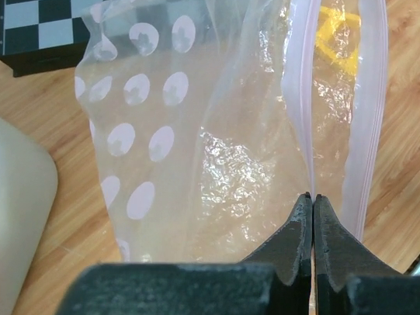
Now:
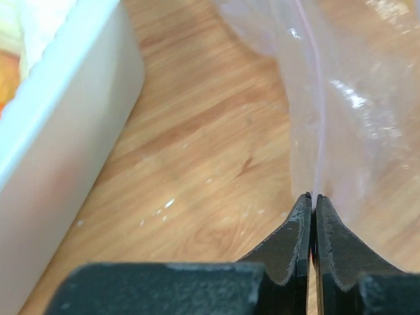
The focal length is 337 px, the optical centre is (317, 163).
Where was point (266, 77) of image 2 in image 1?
hidden
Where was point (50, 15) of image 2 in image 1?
out of view
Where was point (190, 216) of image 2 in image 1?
hidden
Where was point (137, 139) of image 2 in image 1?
[61, 235]
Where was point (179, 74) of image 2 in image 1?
[93, 165]
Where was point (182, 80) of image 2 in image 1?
[96, 170]
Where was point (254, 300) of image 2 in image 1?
on the gripper
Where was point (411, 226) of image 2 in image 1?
hidden
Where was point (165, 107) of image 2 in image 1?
[83, 199]
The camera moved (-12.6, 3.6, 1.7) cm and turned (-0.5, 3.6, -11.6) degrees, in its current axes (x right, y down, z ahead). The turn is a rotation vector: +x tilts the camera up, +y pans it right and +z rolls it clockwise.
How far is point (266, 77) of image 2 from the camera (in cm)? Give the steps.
Same point in image 1: hidden, so can't triangulate
Depth by eye ≈ 34.8 cm
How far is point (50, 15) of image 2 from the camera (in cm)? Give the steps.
Same point in image 1: out of view, so can't triangulate
Depth by eye ≈ 20.2 cm
